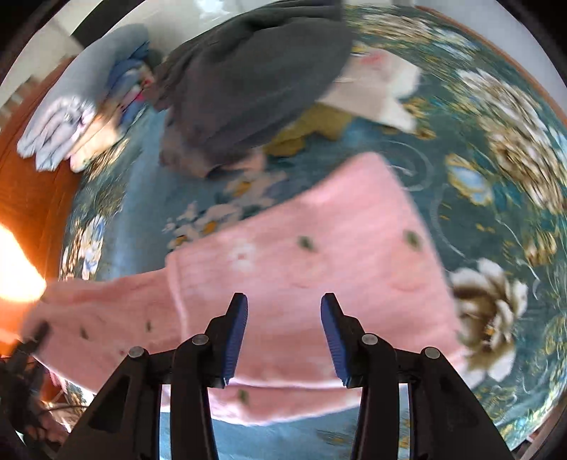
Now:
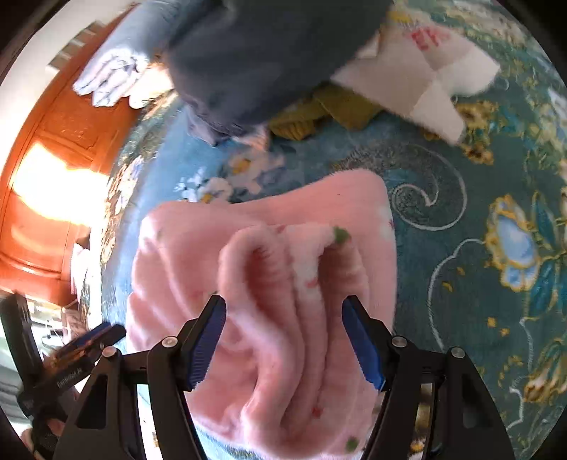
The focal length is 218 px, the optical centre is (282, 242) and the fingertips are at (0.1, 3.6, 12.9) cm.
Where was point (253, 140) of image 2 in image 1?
[250, 163]
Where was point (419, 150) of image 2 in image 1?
[386, 143]
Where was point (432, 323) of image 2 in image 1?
[447, 242]
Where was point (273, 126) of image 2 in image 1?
[267, 148]
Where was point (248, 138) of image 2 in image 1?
[244, 163]
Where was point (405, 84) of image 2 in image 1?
[369, 97]
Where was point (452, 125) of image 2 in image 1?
[404, 119]
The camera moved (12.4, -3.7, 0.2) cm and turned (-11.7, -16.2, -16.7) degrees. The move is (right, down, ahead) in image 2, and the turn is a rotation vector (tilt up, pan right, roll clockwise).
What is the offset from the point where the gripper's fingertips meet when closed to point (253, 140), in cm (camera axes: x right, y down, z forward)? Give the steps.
Match in image 1: (250, 163)
Lens distortion: small
With the camera's turn undone = (250, 163) rotated by (11.7, 16.2, 16.7) degrees = (346, 109)
Disparity in x = 346 - 253 = 93 px
Pixels from centre = 346 - 282 = 64 px
Depth = (focal length * move right - pixels from centre * move ahead) / disparity = (218 * 12.4 - 64 * 0.2) / 93 = (2703.2 - 12.8) / 93 = 2690.4 / 93 = 28.9 cm
Right of the camera ≈ -4.2 cm
Down from the camera ≈ -14.8 cm
Offset = (right, down, depth) - fingertips = (-4.2, -14.8, 28.9) - (0.1, 3.6, 12.9) = (-4.3, -18.4, 16.0) cm
Would the fingertips close on that exact spot? no
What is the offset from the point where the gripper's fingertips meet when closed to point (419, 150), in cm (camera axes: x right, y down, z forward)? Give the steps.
Match in image 1: (386, 143)
Lens distortion: too large to triangulate
Depth ≈ 19.1 cm
Right of the camera ≈ 15.2 cm
Down from the camera ≈ -10.2 cm
Offset = (right, down, depth) - fingertips = (15.2, -10.2, 19.1) - (0.1, 3.6, 12.9) = (15.1, -13.8, 6.2) cm
Would the fingertips close on that exact spot? no
